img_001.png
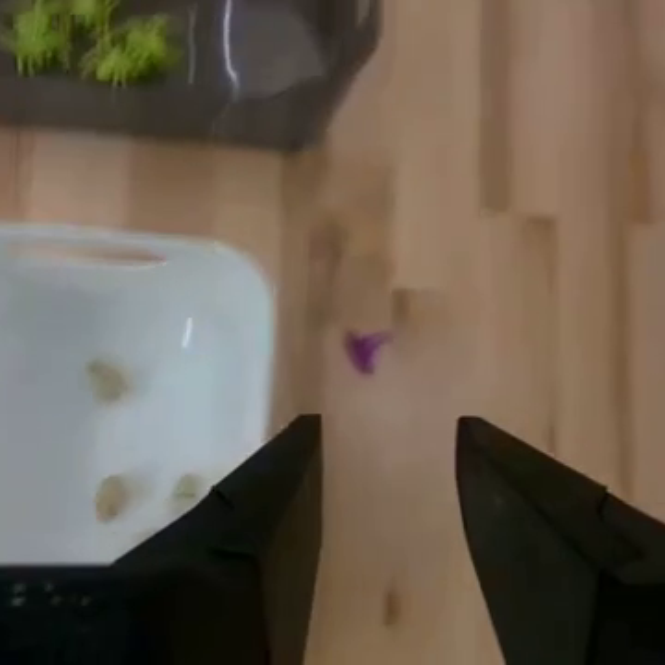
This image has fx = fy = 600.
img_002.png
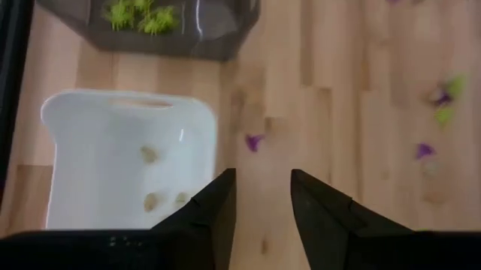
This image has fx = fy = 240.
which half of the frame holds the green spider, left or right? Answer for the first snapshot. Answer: Left
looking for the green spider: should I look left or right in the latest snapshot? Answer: Left
